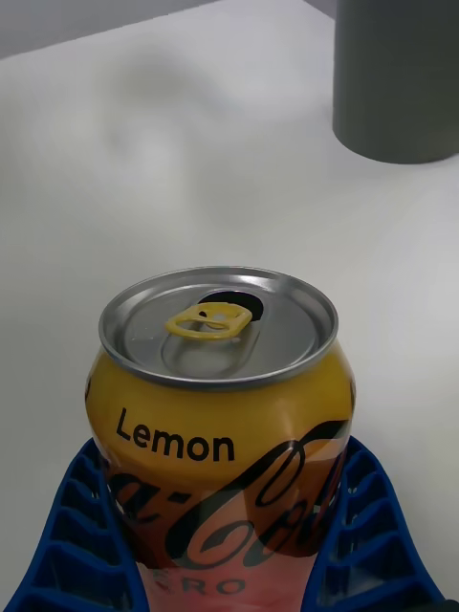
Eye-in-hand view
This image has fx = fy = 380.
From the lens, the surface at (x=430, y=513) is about 21 cm away.
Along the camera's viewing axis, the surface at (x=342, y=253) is 34 cm out.
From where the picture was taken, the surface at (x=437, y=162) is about 40 cm away.
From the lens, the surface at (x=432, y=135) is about 37 cm away.
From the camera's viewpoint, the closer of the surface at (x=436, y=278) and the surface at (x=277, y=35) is the surface at (x=436, y=278).
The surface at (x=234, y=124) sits 49 cm from the camera.
